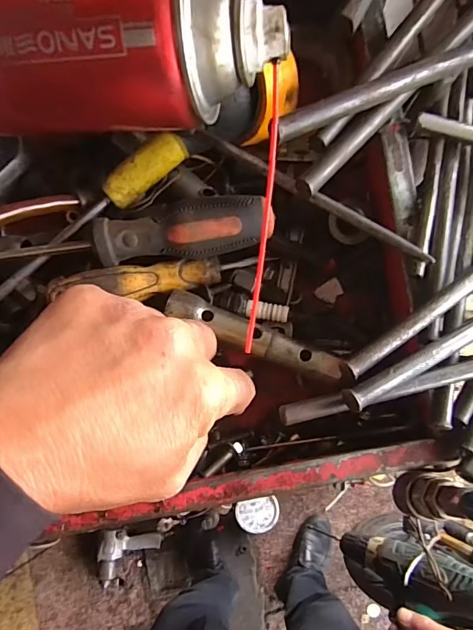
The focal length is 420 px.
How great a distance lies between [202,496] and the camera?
0.197 m

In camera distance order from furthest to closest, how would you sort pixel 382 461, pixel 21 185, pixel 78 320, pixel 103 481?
pixel 21 185, pixel 382 461, pixel 78 320, pixel 103 481

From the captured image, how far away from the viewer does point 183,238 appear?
0.226 meters

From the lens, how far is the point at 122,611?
3.772 ft

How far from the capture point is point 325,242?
0.268 metres

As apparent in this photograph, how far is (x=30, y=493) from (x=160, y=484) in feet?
0.171

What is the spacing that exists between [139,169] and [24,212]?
6.4 cm

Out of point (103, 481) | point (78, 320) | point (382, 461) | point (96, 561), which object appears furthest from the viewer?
point (96, 561)

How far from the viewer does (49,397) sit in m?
0.155

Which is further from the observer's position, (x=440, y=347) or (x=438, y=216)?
(x=438, y=216)

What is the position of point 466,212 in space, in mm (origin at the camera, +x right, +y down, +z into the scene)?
(119, -51, 224)

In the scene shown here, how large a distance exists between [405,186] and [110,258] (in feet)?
0.509

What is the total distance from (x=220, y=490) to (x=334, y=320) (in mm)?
125

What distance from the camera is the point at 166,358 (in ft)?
0.562

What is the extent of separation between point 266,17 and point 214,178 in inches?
4.34

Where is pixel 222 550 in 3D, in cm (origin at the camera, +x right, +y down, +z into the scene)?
(-4.3, 71.0, 117.8)

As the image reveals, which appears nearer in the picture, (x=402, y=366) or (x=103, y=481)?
(x=103, y=481)

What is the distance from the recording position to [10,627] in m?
1.145

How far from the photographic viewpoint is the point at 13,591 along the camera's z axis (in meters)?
1.160

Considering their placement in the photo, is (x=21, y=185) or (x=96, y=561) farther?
(x=96, y=561)

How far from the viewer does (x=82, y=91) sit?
303mm

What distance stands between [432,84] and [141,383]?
0.197 metres

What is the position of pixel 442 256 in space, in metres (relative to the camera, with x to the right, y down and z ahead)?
(0.101, -0.027, 0.209)
